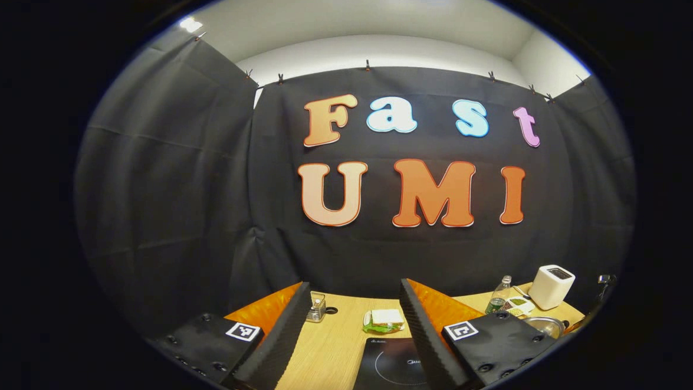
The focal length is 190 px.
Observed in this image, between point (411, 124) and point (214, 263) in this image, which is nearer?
point (214, 263)

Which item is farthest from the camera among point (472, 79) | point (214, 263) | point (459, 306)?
point (472, 79)

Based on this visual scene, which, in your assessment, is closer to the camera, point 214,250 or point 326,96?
point 214,250

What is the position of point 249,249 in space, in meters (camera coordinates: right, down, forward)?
(-0.453, 0.283, 0.759)

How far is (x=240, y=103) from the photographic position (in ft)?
2.723

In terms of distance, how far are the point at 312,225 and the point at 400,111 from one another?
0.744m

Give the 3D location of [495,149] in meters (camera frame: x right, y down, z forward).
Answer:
(0.711, -0.253, 0.673)

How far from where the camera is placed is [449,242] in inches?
27.95

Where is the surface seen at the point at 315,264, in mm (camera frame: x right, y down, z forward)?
(-152, 376, 843)

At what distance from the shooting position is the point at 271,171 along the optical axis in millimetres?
925

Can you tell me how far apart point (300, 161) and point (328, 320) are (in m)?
0.804

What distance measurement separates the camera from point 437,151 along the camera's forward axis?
29.08 inches

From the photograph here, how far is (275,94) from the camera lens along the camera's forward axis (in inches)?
38.45

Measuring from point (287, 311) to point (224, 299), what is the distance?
0.756m

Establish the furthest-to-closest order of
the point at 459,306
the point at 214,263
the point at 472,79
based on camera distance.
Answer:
1. the point at 472,79
2. the point at 214,263
3. the point at 459,306

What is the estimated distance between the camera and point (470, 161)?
2.307 feet

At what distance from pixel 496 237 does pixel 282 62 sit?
210.4cm

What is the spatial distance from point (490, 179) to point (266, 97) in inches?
53.62

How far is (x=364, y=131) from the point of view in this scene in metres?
0.823

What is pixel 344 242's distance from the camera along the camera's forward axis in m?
0.811

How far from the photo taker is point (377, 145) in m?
0.802

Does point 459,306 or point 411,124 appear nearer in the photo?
point 459,306

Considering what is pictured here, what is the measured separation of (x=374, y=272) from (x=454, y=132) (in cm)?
82.0
